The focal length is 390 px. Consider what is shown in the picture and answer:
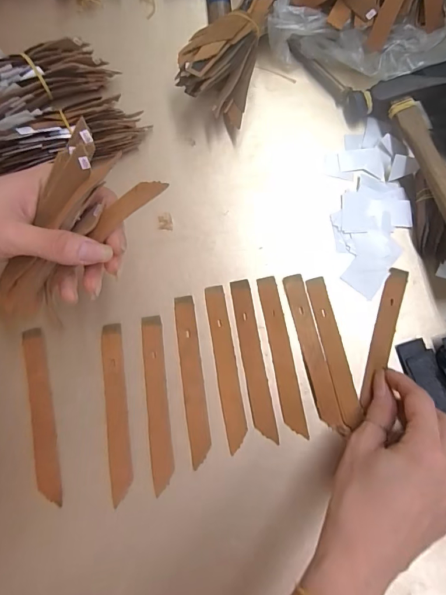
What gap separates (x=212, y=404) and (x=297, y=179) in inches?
8.12

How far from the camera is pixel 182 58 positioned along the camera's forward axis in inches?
12.21

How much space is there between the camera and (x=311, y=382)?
336 millimetres

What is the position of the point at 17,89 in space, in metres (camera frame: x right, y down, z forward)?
(-0.182, -0.186, 0.327)

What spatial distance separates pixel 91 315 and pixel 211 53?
0.242m

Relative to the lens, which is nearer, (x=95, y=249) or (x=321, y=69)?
(x=95, y=249)

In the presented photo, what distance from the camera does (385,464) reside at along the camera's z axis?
27.0 cm

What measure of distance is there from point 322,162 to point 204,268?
149mm

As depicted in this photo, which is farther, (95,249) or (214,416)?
(214,416)

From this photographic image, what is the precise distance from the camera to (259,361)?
341 mm

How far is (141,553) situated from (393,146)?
391 mm

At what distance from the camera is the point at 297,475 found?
0.341 metres

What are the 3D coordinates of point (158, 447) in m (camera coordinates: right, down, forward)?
(-0.047, 0.108, 0.338)

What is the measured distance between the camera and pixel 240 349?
1.119 ft

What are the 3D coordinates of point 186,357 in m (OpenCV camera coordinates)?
(-0.028, 0.043, 0.341)

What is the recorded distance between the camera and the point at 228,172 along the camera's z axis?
1.158 ft

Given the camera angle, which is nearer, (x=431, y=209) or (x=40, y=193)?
(x=40, y=193)

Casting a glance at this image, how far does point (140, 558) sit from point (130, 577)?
0.043 feet

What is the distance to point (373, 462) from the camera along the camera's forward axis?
0.901ft

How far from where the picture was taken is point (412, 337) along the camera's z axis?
339 mm

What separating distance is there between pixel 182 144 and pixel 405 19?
0.240 m
